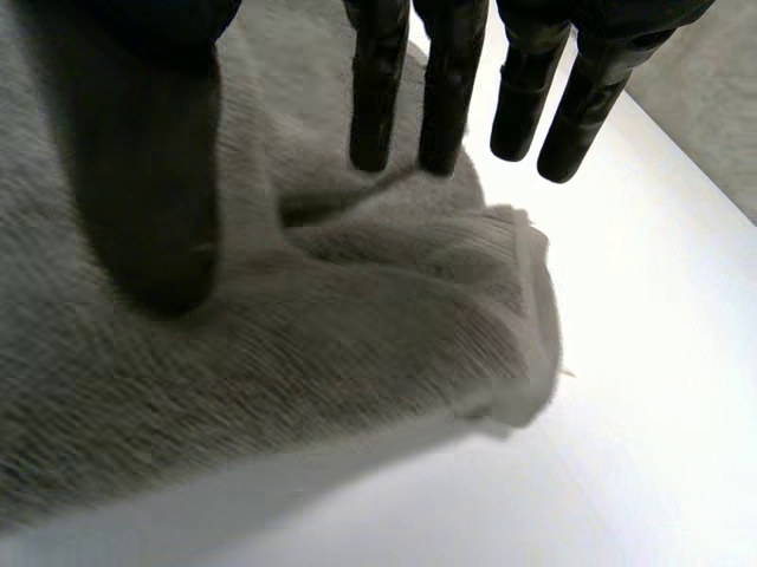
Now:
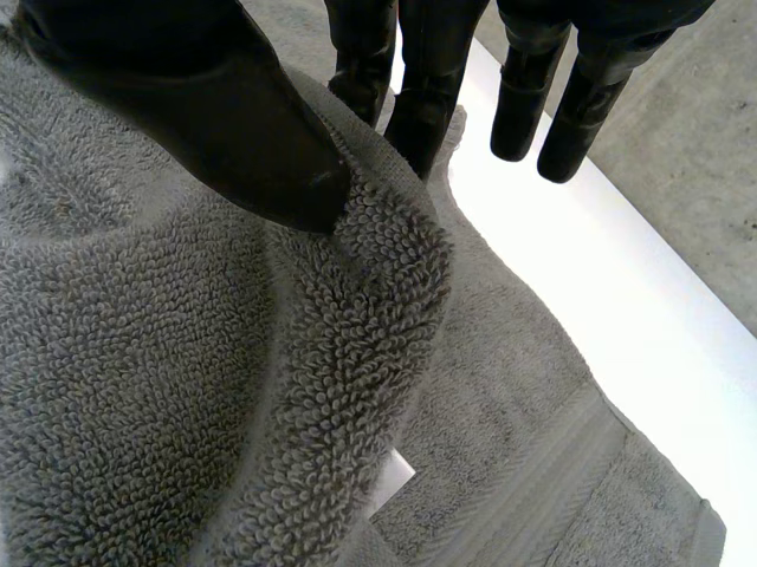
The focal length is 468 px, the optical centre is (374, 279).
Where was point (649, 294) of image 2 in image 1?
[674, 207]
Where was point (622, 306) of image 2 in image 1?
[646, 214]
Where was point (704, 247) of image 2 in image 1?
[734, 168]
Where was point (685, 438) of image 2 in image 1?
[698, 319]
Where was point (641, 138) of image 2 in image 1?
[675, 64]
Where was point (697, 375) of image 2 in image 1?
[715, 274]
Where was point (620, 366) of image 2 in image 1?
[641, 260]
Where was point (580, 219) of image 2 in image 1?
[609, 140]
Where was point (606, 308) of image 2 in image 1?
[630, 214]
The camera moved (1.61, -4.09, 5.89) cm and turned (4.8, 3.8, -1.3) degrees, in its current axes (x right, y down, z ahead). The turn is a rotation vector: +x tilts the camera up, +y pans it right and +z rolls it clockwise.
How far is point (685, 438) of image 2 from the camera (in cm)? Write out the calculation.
Match in image 1: (698, 319)
Lens distortion: small
Corrected for the turn = (698, 319) rotated by (-4.8, -3.8, 1.3) degrees = (656, 363)
Disparity in y = 363 − 438 = -75 px
Pixels from centre = 363 − 279 = 84 px
Depth = (focal length × move down − pixels from centre × move ahead) / disparity = (468 × (-4.09) − 84 × 5.89) / (-75) = (-1914.12 − 494.76) / (-75) = -2408.88 / (-75) = 32.1 cm
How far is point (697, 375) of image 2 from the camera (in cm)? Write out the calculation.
Match in image 1: (715, 274)
Lens distortion: small
Corrected for the turn = (715, 274) rotated by (-4.8, -3.8, 1.3) degrees = (670, 320)
Disparity in y = 320 − 375 = -55 px
Pixels from centre = 320 − 279 = 41 px
Depth = (focal length × move down − pixels from centre × move ahead) / disparity = (468 × (-4.09) − 41 × 5.89) / (-55) = (-1914.12 − 241.49) / (-55) = -2155.61 / (-55) = 39.2 cm
